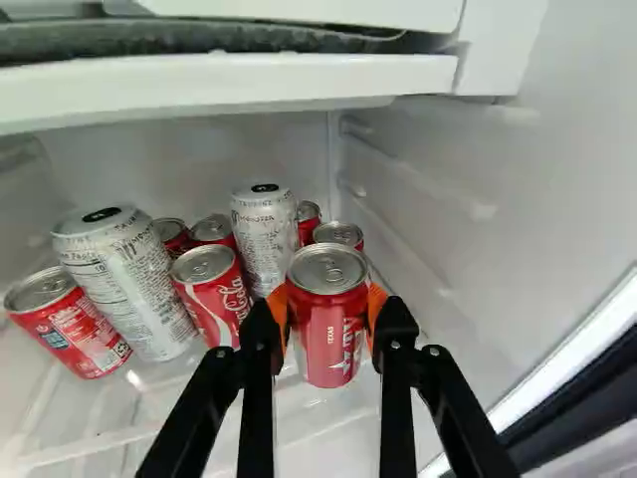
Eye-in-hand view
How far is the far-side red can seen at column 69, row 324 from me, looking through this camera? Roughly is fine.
Approximately 19 cm

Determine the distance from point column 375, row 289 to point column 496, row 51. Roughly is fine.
Approximately 15 cm

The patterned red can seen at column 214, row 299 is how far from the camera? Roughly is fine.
Approximately 21 cm

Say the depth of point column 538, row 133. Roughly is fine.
Approximately 13 cm

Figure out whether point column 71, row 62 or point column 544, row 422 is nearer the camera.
Point column 71, row 62

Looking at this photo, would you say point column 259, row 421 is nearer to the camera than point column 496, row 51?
Yes

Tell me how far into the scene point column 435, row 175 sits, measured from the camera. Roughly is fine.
Approximately 21 cm

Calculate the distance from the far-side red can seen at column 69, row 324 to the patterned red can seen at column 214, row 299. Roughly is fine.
Approximately 12 cm

